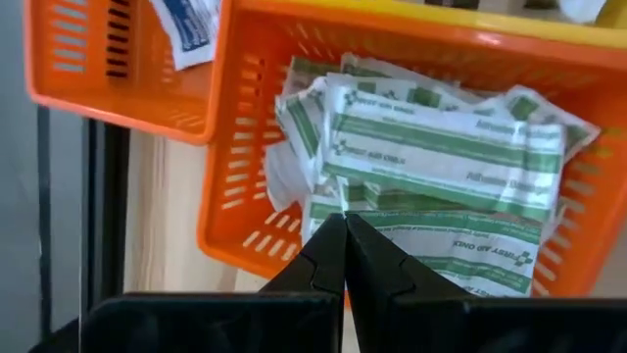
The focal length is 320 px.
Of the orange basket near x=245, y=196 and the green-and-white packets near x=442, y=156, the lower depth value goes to the green-and-white packets.
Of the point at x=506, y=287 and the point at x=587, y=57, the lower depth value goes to the point at x=587, y=57.
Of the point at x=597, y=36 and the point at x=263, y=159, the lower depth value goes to the point at x=597, y=36.
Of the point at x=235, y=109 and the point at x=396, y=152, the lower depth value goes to the point at x=396, y=152.
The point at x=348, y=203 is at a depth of 127mm.
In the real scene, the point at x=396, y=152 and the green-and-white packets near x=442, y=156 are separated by 17mm, point to point.
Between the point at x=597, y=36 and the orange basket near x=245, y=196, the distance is 150mm.
